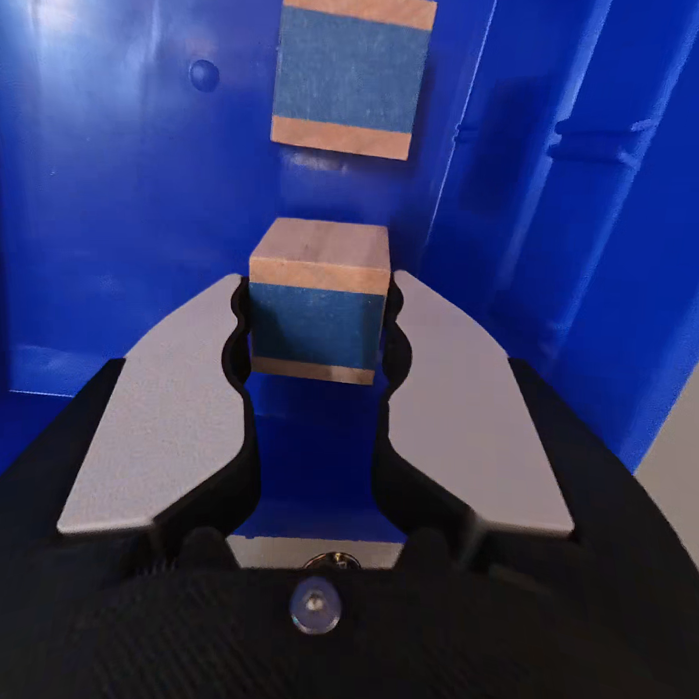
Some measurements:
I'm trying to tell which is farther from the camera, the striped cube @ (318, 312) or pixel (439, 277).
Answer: It would be pixel (439, 277).
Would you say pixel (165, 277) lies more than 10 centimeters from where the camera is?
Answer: yes
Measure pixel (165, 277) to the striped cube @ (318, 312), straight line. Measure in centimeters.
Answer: Approximately 7.5 centimeters.
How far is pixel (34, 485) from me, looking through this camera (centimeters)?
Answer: Pixel (34, 485) sits about 6.6 centimeters away.
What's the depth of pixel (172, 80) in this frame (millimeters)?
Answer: I'd say 129 millimeters.
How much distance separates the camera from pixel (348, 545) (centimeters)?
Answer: Roughly 25.1 centimeters.
